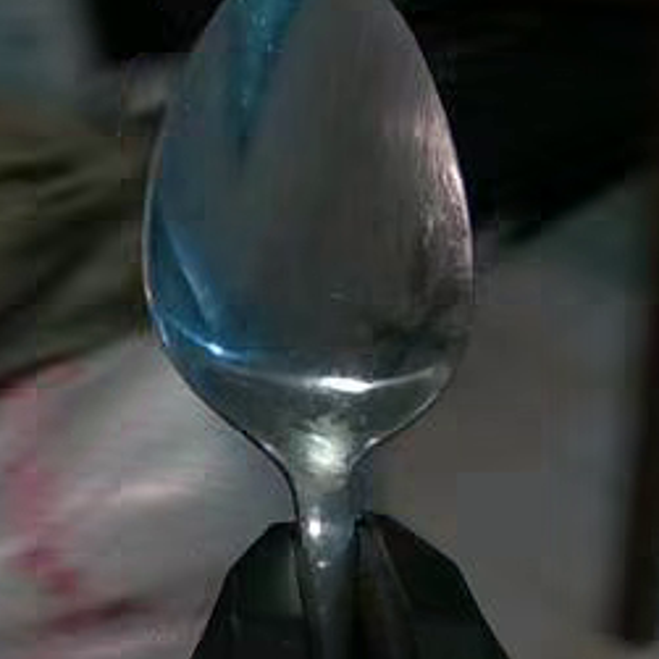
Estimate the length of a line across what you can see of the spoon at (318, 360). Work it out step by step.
Physical span ≈ 3.4 cm
Edge pixels: (193, 388), (465, 329)
Span in pixels = √((465 − 193)² + (388 − 329)²) = 278 px
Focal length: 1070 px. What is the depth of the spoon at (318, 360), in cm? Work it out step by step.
Depth = focal length × physical span / span in pixels = 1070 × 3.4 / 278 = 13.1 cm
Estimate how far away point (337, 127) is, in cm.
12.2
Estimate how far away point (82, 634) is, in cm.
102.5
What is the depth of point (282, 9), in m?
0.122
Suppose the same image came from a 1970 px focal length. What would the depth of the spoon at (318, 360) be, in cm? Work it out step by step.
Depth = focal length × physical span / span in pixels = 1970 × 3.4 / 278 = 24.1 cm
